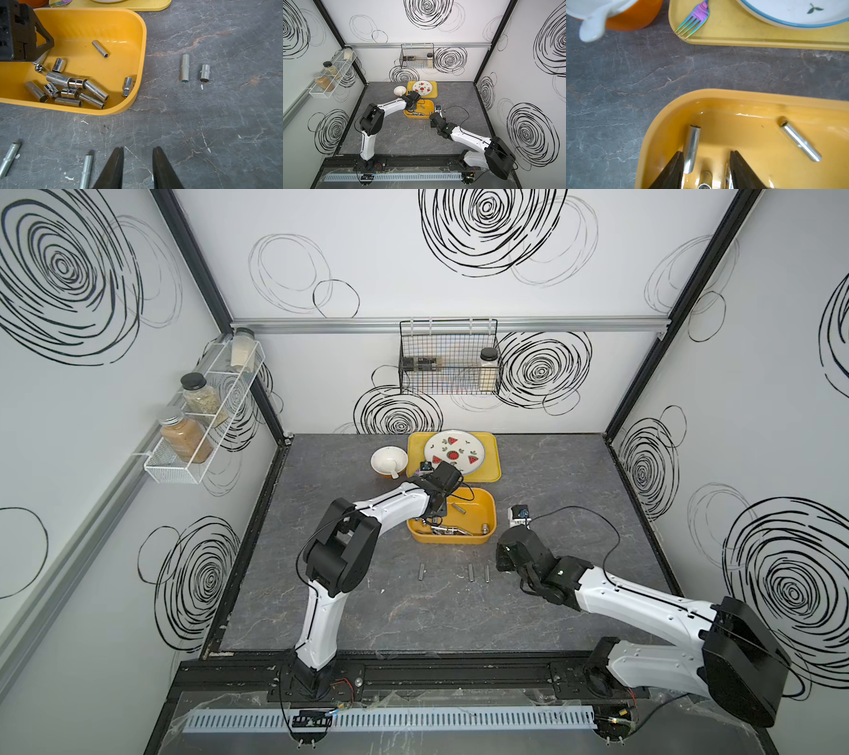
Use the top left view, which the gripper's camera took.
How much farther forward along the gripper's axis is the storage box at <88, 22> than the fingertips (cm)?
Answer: About 19.1cm.
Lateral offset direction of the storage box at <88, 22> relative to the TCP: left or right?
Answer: Left.
